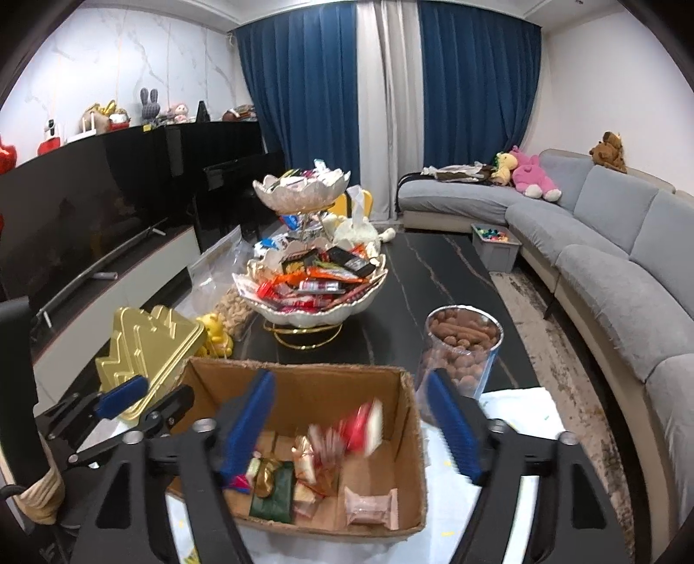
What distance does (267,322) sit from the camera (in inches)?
19.17

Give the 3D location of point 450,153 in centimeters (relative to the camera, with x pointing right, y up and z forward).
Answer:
(91.8, 134.9, 210.9)

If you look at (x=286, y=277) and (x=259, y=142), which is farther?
(x=259, y=142)

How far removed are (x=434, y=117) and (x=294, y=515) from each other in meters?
2.675

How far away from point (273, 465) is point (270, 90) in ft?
9.350

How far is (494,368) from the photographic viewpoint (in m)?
0.409

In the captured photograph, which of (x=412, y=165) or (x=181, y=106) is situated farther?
(x=412, y=165)

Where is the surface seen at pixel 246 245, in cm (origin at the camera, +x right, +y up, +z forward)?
(-25.2, 12.7, 59.8)

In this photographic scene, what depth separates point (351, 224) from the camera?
30.66 inches

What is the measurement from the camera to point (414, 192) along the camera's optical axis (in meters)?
1.662

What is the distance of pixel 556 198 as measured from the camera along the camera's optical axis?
4.885ft

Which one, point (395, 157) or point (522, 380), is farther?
point (395, 157)

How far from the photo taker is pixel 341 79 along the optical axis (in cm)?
180.8

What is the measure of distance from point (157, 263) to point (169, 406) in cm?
143.0

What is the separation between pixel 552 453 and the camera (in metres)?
0.061

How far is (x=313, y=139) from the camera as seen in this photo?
84.98 inches

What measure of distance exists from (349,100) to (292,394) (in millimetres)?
2502

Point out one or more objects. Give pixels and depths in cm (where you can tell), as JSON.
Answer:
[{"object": "tiered snack bowl", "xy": [312, 318], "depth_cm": 40.3}, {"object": "pink wrapped cake", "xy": [371, 506], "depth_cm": 21.9}, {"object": "blurred red packet", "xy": [367, 423]}]
